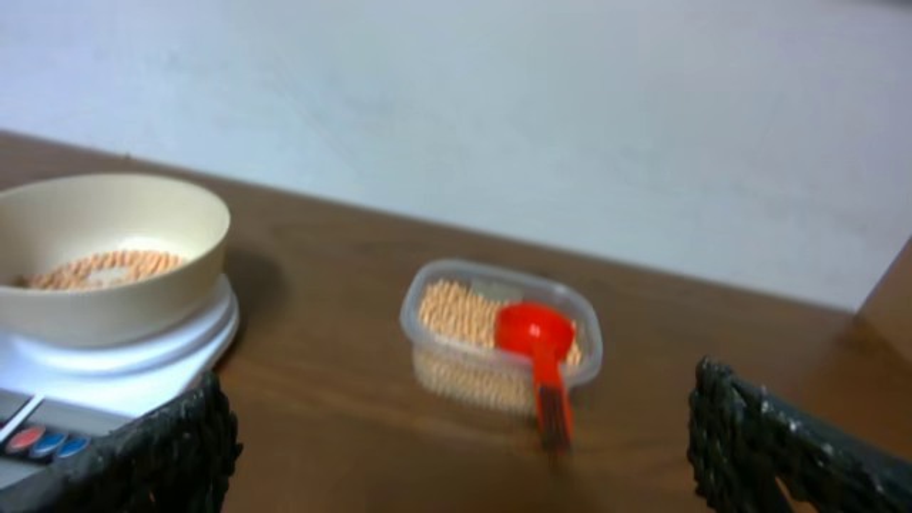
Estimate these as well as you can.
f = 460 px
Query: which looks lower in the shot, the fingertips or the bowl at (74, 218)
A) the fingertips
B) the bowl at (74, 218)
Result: A)
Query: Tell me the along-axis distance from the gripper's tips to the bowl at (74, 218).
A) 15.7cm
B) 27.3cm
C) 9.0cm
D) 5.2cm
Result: B)
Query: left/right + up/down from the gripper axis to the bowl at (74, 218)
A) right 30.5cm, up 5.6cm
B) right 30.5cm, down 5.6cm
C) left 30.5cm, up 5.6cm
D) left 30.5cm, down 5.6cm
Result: D)
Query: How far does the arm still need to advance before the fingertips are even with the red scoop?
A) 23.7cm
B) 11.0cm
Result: A)
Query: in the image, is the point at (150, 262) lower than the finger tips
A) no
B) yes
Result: A)
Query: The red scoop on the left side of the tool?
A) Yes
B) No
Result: B)
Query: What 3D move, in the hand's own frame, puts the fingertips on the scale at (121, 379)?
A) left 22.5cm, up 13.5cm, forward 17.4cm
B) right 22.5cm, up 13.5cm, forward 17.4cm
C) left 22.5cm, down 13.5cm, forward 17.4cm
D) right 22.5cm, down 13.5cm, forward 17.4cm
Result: C)
